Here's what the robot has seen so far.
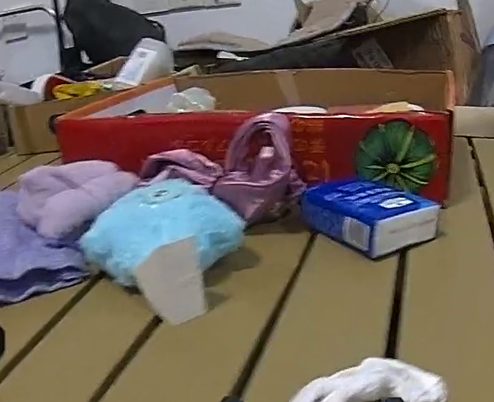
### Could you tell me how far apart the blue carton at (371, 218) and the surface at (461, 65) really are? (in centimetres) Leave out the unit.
48.8

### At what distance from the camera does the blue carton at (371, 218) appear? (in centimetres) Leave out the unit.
29.4

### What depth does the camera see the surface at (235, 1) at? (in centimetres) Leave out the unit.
113.7

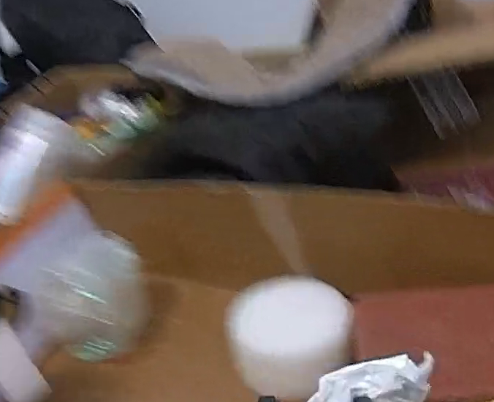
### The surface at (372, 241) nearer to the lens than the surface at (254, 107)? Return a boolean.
True

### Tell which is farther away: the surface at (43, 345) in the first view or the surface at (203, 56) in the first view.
surface at (203, 56) in the first view

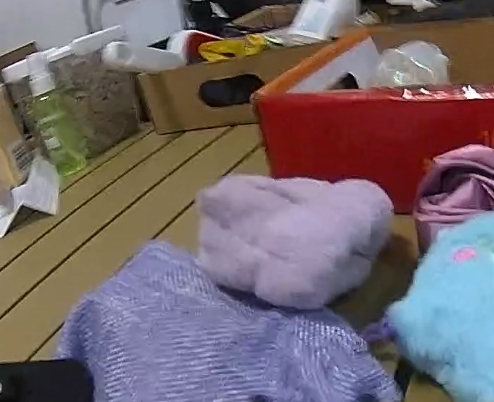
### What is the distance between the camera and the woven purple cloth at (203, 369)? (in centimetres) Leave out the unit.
16.4

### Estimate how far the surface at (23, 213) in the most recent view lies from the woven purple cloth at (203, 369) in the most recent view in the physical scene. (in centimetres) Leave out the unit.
35.7

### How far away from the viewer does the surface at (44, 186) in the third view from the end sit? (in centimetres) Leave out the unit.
33.1

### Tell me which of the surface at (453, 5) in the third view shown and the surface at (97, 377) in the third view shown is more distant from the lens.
surface at (453, 5) in the third view shown

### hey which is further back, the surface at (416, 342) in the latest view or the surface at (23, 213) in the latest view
surface at (23, 213) in the latest view

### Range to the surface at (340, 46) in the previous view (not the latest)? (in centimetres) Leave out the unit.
40.6

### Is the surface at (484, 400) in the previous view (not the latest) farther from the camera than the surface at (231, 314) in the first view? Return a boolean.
False

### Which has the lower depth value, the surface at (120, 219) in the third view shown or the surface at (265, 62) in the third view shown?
surface at (120, 219) in the third view shown

